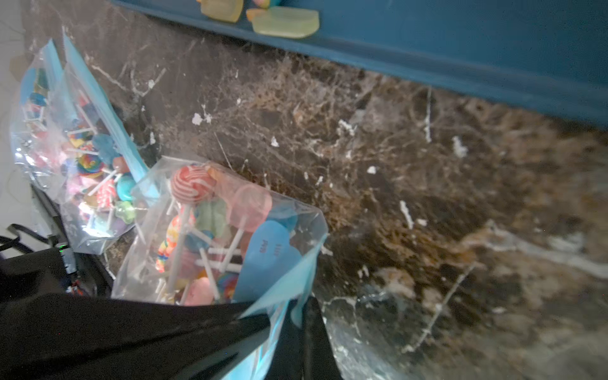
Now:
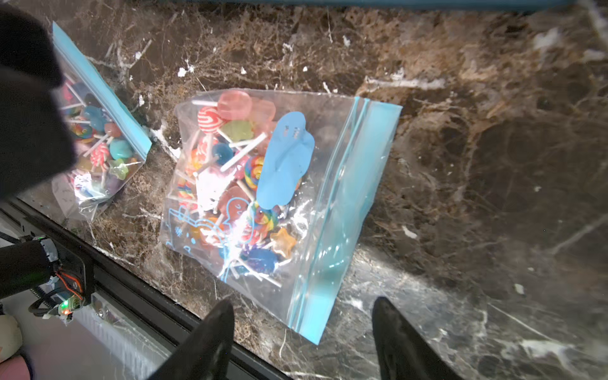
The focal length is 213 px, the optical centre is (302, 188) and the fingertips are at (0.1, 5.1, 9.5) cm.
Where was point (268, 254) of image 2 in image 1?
out of view
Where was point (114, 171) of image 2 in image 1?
[120, 214]
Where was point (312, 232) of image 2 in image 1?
out of view
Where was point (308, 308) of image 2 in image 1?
out of view
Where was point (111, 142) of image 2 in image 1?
[118, 180]
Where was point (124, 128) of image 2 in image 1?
[131, 169]
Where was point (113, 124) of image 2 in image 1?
[122, 159]
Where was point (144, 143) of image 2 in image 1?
[151, 193]
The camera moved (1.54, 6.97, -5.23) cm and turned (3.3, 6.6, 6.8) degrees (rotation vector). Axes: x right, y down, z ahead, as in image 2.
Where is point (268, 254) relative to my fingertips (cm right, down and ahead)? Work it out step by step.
Same point in image 1: out of view, so can't triangulate
Depth ≈ 13.8 cm
Right of the camera ≈ -2.2 cm
Down from the camera ≈ 4.0 cm
From the fingertips = (right, down, depth) - fingertips = (-2.2, 4.0, 13.8) - (0.1, 5.1, 9.5) = (-2.3, -1.1, 4.3) cm
If I closed now, would that point be between the fingertips? no
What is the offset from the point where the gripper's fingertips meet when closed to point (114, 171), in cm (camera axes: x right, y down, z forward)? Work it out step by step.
Same point in image 1: (120, 214)
Lens distortion: small
Corrected for the turn = (120, 214) rotated by (-3.3, -6.6, -6.8) degrees = (76, 256)
Parallax in y = 256 - 171 = 85 px
Pixels from centre = 256 - 188 = 68 px
Depth = (focal length * move down - pixels from centre * move ahead) / parallax = (213 * 6.97 - 68 * (-5.23)) / 85 = (1484.61 - (-355.64)) / 85 = 1840.25 / 85 = 21.6 cm
Right of the camera = (x - centre x) * depth / focal length = (114 - 302) * 21.6 / 213 = -19.1 cm
Down from the camera = (y - centre y) * depth / focal length = (171 - 188) * 21.6 / 213 = -1.7 cm
From the fingertips = (right, down, depth) - fingertips = (-19.1, -1.7, 21.6) - (0.1, 5.1, 9.5) = (-19.2, -6.8, 12.1) cm
If I closed now, would that point be between the fingertips? no
